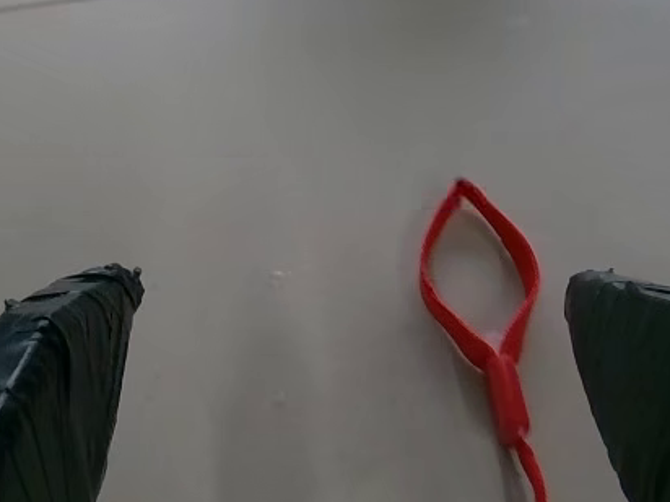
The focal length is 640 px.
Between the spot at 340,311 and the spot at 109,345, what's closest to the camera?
spot at 109,345

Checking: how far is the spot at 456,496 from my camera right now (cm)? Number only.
14.0

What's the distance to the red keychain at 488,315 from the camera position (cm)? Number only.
16.5

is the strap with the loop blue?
no, it's red

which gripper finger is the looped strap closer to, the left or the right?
the right one

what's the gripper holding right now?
it doesn't seem to be holding anything, its fingers are open.

